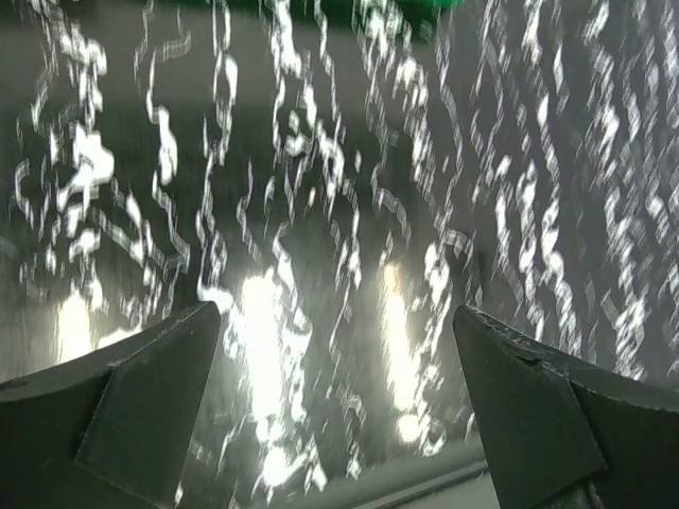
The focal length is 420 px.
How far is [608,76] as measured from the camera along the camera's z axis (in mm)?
549

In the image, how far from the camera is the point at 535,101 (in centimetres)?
49.1

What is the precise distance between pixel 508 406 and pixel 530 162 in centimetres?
44.9

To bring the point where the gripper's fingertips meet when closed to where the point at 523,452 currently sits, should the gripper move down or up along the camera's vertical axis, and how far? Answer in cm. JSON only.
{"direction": "down", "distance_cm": 2.5}

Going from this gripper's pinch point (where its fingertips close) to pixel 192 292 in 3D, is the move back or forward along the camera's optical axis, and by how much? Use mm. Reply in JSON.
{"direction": "forward", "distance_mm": 178}

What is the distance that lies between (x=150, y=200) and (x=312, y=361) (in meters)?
0.188

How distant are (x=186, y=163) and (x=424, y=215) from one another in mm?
230

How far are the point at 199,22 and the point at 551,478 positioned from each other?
0.386 metres

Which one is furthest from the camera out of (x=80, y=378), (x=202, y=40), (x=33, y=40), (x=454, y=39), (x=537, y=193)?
(x=537, y=193)

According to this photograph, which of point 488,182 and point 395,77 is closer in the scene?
point 395,77

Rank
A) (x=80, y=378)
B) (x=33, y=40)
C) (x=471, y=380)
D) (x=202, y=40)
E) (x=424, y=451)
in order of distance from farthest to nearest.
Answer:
(x=424, y=451)
(x=202, y=40)
(x=33, y=40)
(x=471, y=380)
(x=80, y=378)

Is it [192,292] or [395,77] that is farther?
[395,77]

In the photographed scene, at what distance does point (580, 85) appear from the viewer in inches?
20.72

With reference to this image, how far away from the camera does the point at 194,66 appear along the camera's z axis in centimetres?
33.6

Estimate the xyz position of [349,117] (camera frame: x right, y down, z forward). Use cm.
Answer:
(0.8, -13.3, 39.0)

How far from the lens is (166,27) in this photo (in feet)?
1.077

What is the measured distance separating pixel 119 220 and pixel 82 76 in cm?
10.9

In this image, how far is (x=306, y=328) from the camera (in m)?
0.364

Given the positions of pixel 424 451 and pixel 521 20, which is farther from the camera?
pixel 521 20

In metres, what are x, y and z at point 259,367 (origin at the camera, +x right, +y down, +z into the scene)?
(-0.068, 0.091, 0.346)

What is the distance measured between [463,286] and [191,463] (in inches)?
11.84

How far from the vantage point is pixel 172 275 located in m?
0.322

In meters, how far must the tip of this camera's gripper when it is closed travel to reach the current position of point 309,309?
0.220

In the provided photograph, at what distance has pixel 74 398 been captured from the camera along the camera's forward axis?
0.070m

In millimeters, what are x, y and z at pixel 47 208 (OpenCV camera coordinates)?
(-209, -36, 291)

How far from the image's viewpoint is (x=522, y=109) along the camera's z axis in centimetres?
48.2

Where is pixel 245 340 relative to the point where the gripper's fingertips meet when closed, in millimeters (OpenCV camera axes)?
(-77, 49, 193)
